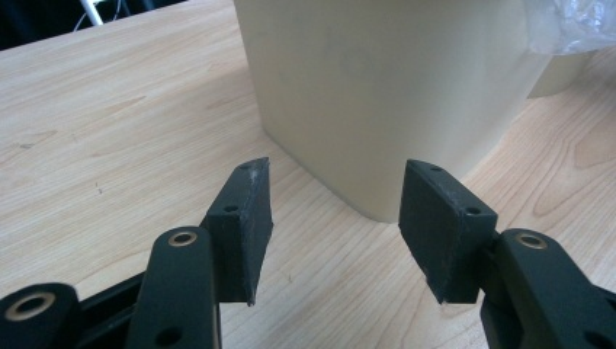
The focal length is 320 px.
Input: How far does the cream tub at (385, 87) lie from the point of view of this shot, in inches?
Output: 4.8
Input: Can you tell how far the spot at (361, 35) is from the camera, in inches?
Output: 4.5
Input: Distance from camera to the spot at (356, 208): does it exceed 3.4 inches?
Output: Yes.
Input: Could you estimate how far the spot at (520, 119) is from the camera, in inches?
Output: 9.5
Input: which one closer to camera, the spot at (355, 44) or the spot at (150, 95)?
Output: spot at (355, 44)
Input: At what distance from the camera does the spot at (411, 175) appear, in inches?
Output: 3.9
Input: Quick one: depth of the spot at (608, 138), in inches?
Output: 8.8
